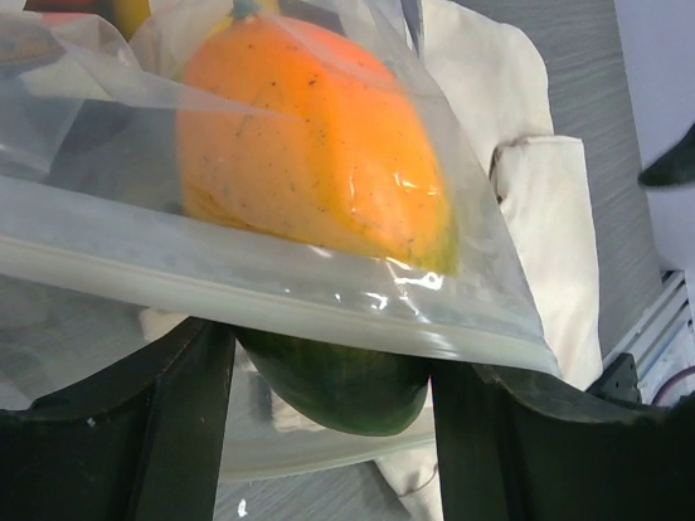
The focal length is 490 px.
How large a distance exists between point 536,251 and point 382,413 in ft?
0.965

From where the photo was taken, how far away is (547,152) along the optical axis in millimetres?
391

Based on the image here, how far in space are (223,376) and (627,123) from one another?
602 millimetres

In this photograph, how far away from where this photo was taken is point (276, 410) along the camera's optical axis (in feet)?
0.835

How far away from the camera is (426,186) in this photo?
106mm

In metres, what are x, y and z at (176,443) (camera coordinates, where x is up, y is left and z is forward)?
(-0.034, 0.031, 0.090)

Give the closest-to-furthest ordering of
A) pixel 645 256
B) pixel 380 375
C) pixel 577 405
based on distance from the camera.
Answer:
pixel 577 405 → pixel 380 375 → pixel 645 256

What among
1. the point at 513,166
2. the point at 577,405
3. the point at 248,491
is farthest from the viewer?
the point at 513,166

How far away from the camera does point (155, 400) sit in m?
0.079

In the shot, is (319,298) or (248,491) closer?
(319,298)

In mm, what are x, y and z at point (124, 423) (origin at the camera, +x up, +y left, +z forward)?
(-22, 31, 67)

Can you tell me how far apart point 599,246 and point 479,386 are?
0.495 metres

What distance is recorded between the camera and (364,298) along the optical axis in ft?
0.319

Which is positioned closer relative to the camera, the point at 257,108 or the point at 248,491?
the point at 257,108

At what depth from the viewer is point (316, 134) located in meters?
0.098

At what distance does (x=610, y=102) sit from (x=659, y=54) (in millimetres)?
123

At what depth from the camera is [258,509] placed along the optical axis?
0.261 meters

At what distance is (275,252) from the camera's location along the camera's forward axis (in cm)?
9.9

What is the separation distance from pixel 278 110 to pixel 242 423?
198 millimetres

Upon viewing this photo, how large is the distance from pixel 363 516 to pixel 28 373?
8.34 inches

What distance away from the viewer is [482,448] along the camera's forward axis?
8.6cm

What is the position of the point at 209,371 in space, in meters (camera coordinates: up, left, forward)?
(-0.025, 0.031, 0.112)

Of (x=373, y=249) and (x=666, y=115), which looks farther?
(x=666, y=115)
